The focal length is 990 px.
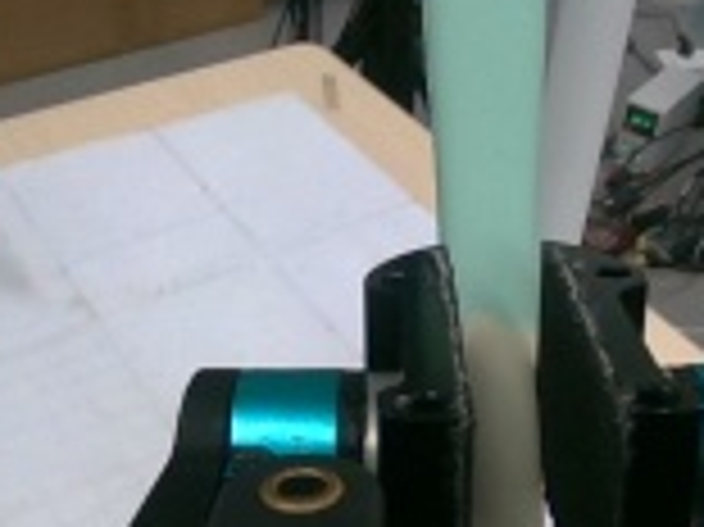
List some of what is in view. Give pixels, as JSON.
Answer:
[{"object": "handle", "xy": [483, 43]}]

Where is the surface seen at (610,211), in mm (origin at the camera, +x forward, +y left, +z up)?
(1833, -486, 96)

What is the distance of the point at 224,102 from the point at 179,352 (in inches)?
13.63

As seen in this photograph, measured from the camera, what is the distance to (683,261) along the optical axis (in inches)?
68.95

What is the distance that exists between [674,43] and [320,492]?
2594 millimetres

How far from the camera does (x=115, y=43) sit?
226.3 centimetres

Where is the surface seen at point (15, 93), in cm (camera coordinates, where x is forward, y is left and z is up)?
(214.9, 71.4, 36.1)

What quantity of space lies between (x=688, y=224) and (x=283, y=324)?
1.299m

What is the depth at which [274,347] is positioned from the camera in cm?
64.1

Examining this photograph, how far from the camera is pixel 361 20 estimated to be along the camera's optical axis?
5.911 ft

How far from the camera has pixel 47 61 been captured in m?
2.188

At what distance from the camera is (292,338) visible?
2.130 feet

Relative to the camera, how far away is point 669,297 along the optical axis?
5.528 feet

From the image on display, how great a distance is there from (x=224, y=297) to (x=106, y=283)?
0.270 feet

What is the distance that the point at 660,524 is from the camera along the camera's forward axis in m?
0.075
